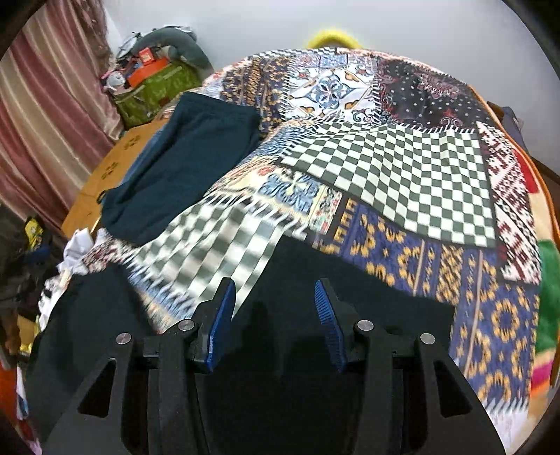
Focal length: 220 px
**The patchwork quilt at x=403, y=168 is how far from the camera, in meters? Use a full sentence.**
The distance from the camera to the patchwork quilt at x=403, y=168 is 0.233 meters.

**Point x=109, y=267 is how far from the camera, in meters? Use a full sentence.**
The distance from the camera to point x=109, y=267 is 0.176 meters.

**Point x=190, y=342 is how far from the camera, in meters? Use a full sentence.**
The distance from the camera to point x=190, y=342 is 0.071 meters.

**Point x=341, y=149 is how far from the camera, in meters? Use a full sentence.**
The distance from the camera to point x=341, y=149 is 0.236 meters.

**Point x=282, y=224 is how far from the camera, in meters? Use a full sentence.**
The distance from the camera to point x=282, y=224 is 0.187 meters.

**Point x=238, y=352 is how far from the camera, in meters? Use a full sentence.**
The distance from the camera to point x=238, y=352 is 0.136 meters.

